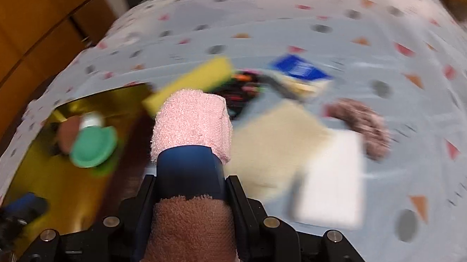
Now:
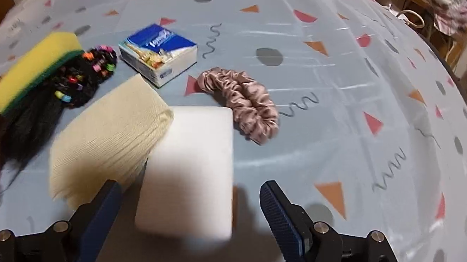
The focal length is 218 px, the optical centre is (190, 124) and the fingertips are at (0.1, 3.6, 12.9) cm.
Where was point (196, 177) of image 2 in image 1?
[341, 182]
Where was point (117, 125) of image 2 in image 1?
[283, 140]
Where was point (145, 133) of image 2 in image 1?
[307, 148]
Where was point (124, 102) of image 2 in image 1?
[286, 122]
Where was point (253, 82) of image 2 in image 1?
[374, 112]
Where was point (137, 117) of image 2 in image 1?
[300, 135]
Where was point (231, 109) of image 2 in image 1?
[360, 133]
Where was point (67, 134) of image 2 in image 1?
[236, 143]
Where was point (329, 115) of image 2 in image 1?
[422, 142]
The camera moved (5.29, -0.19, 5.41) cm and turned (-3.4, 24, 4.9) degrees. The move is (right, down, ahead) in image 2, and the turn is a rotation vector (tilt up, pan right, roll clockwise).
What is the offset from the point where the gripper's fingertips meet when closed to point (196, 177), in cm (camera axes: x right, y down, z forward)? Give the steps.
Match in image 1: (341, 182)
Lens distortion: too large to triangulate
Depth ~ 13.1 cm
Right of the camera = (x - centre x) * depth / focal length = (196 - 190) * 13.1 / 218 = 0.4 cm
Down from the camera = (y - centre y) * depth / focal length = (177 - 124) * 13.1 / 218 = 3.2 cm
From the fingertips = (right, down, depth) - fingertips = (0.4, 3.2, 13.1) - (0.1, 3.6, 12.9) = (0.3, -0.4, 0.2) cm
Would closing now pinch that exact spot? yes
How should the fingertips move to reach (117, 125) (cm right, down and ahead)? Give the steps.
Match in image 1: (283, 140)
Lens distortion: too large to triangulate
Depth ~ 14.2 cm
Right of the camera = (x - centre x) * depth / focal length = (117 - 190) * 14.2 / 218 = -4.8 cm
Down from the camera = (y - centre y) * depth / focal length = (125 - 124) * 14.2 / 218 = 0.1 cm
From the fingertips = (right, down, depth) - fingertips = (-4.8, 0.1, 14.2) - (0.1, 3.6, 12.9) = (-4.9, -3.5, 1.3) cm
Would closing now pinch that exact spot? no
